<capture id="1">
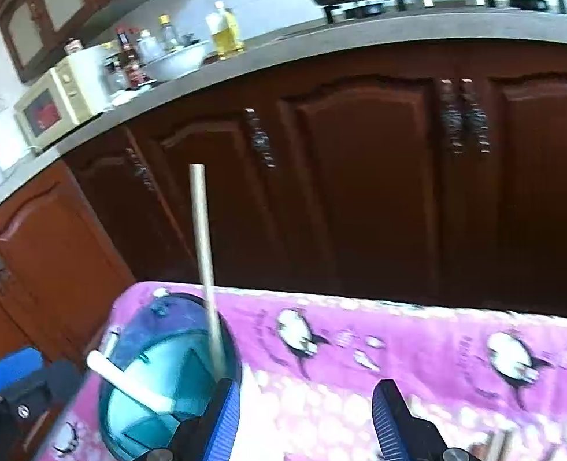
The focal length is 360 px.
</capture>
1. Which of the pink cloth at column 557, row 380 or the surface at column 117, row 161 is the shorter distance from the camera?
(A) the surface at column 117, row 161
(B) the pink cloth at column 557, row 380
B
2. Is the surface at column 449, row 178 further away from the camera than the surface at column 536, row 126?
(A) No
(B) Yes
B
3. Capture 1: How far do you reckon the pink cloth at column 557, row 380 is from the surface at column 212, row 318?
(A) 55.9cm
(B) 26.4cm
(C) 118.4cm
B
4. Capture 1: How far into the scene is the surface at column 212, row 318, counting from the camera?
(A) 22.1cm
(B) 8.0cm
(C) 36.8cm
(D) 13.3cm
A
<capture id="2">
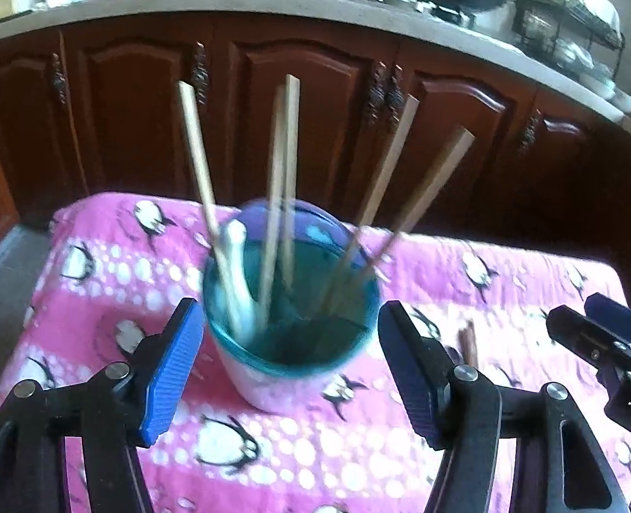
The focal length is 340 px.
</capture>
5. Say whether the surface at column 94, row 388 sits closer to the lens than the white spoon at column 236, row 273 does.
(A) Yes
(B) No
A
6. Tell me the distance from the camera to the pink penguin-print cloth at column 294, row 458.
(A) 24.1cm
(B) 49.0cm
A
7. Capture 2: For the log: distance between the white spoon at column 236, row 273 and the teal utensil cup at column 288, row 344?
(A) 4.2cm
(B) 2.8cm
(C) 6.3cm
C
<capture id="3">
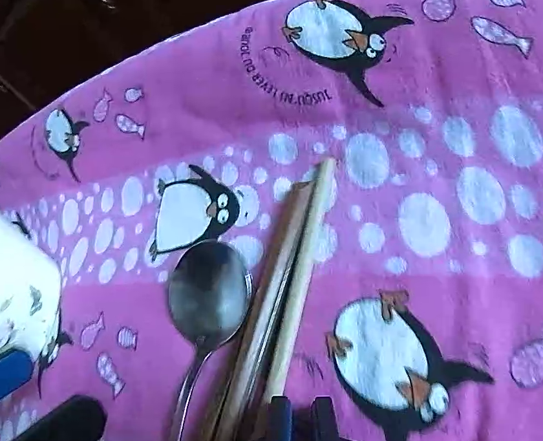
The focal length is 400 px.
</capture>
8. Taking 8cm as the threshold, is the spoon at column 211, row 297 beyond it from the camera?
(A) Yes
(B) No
A
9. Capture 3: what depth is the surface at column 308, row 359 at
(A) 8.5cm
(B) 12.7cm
B
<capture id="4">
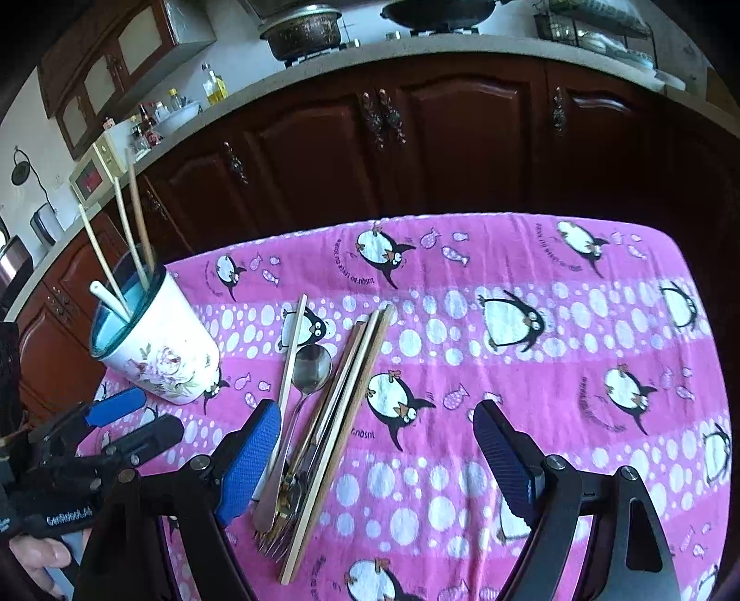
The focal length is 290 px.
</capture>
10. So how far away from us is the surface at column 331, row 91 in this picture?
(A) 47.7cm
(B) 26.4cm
A
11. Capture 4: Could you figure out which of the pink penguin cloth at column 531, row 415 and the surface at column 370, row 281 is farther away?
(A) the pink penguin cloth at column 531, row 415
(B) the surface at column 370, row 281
B
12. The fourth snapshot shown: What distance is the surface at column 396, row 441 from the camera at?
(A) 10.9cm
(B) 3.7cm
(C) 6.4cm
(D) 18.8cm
D
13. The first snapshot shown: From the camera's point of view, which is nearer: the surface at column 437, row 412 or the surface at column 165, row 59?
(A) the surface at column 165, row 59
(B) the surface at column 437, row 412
B
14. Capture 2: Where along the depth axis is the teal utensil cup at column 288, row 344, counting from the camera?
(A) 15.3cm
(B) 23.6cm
B
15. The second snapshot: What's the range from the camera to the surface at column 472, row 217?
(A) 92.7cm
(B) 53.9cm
A
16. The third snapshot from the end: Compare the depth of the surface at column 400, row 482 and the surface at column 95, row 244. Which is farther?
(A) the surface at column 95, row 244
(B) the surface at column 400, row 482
A
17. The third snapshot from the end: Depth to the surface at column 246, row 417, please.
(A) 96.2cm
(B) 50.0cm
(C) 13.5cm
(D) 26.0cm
D
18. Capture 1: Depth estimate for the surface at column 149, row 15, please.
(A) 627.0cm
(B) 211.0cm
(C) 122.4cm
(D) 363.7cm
C
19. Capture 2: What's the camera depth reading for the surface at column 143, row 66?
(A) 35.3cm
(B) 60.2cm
B
